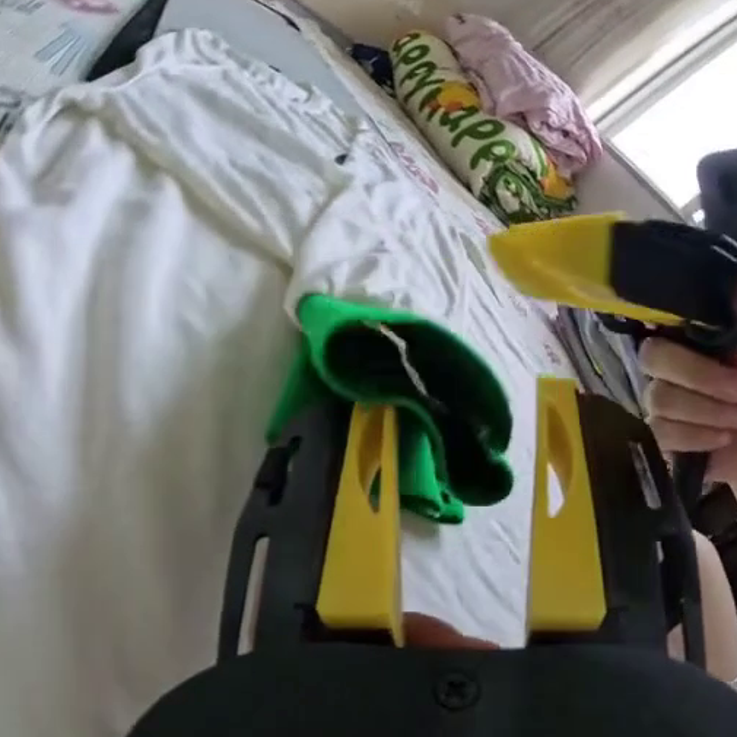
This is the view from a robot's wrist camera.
1. In this picture, how far from the camera is the surface at x=656, y=145, in mm? Format: JSON
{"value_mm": 1667}
2. Between the surface at x=583, y=117 and the surface at x=145, y=171, which is nearer the lens? Format: JSON
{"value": "surface at x=145, y=171"}
3. How far is it from the surface at x=712, y=72 over to the surface at x=730, y=372, in mm? Format: JSON
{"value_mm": 2735}
